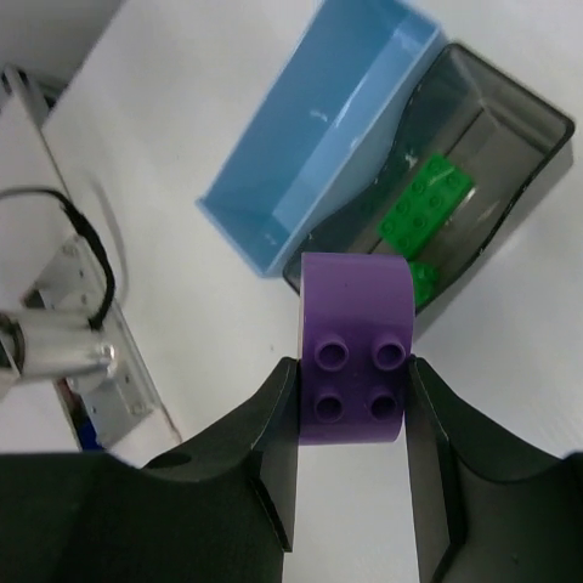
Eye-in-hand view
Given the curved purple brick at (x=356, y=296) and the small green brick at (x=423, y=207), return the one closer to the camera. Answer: the curved purple brick
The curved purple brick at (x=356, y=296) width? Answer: 3.1 cm
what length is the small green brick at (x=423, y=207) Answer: 6.2 cm
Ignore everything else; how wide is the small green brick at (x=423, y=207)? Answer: 3.3 cm
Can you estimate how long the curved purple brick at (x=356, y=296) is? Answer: 5.5 cm
